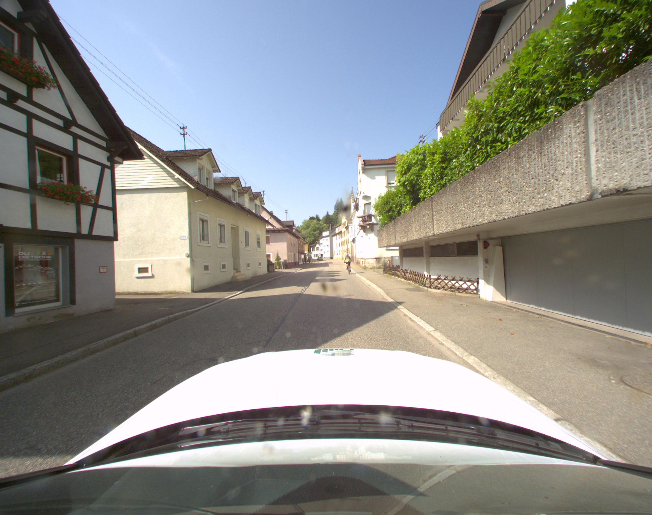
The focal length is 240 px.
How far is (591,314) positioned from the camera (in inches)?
209

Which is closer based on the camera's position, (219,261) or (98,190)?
(98,190)

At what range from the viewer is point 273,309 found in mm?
7291

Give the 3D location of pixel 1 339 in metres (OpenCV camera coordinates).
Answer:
(-7.01, 1.76, 5.19)

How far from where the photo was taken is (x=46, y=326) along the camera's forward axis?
6157mm

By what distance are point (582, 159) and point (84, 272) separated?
11729 mm

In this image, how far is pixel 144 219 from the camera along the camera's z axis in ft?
40.2

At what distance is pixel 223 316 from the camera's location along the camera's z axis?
7.09m

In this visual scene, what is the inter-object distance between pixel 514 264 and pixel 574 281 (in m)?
1.92

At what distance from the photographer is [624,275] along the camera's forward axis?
4.67 metres

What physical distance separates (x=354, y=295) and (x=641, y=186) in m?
7.67

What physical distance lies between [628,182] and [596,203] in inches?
49.2

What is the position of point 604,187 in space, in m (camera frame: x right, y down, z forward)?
(3.42, -0.85, 3.05)

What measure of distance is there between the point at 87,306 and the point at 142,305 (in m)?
2.17

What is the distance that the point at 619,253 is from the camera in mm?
4750

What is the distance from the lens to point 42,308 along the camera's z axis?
21.1 feet

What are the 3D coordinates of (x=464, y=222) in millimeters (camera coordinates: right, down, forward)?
(3457, -857, 6270)

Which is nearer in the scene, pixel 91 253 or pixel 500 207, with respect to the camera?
pixel 500 207

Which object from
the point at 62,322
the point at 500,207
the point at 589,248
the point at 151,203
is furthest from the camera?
the point at 151,203

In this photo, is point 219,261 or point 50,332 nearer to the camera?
point 50,332

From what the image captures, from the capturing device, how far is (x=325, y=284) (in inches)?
544

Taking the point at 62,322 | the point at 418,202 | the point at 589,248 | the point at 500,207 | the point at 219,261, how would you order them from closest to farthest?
the point at 500,207 < the point at 589,248 < the point at 62,322 < the point at 418,202 < the point at 219,261

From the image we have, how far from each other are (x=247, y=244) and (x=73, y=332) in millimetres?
14905
